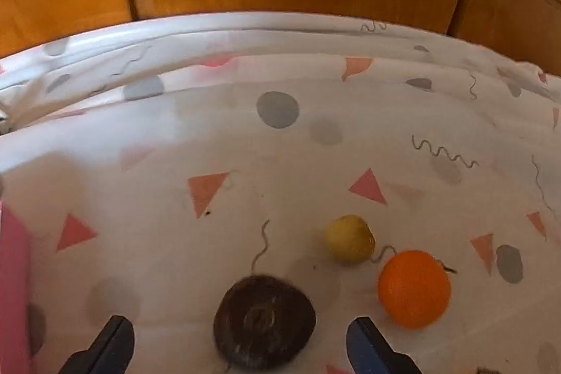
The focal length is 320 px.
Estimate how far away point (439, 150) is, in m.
0.220
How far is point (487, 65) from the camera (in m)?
0.295
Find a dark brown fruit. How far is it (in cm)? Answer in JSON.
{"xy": [263, 324], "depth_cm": 13.1}
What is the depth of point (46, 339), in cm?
14.0
